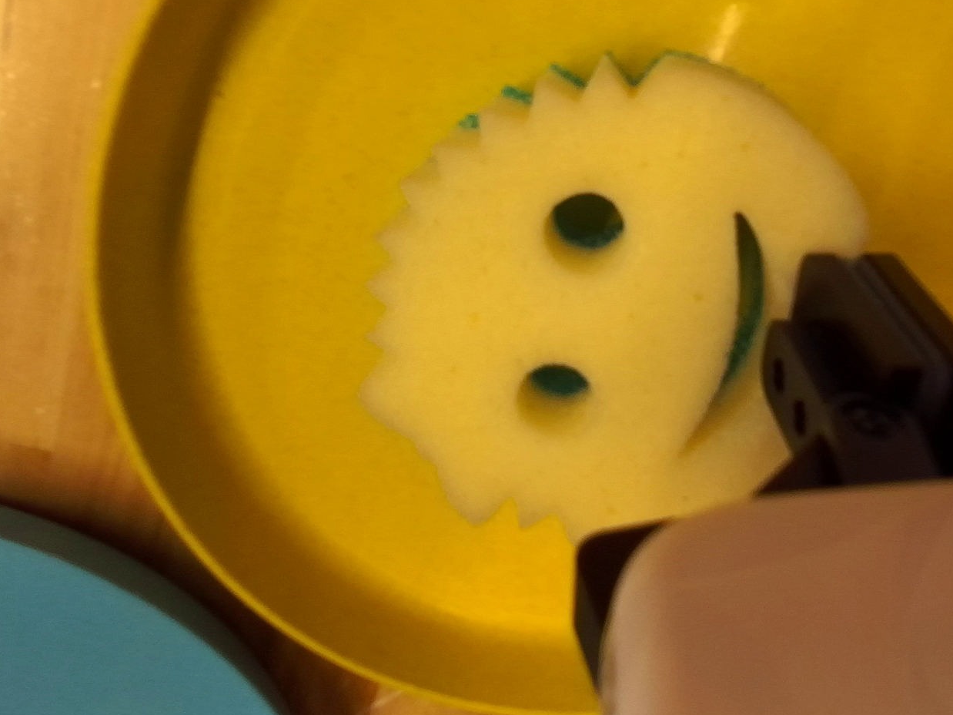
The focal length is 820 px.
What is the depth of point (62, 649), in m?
0.236
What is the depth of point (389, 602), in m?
0.235
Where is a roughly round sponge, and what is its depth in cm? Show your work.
Pixel: (624, 205)
Edge pixels: (519, 518), (689, 56)
Size in the image = sqrt((689 - 519)**2 + (518 - 56)**2) = 492 px
Physical size ~ 9.8 cm
Depth = focal length * physical size / size in the image = 820 * 9.8 / 492 = 16.3 cm
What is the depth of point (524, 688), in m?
0.237
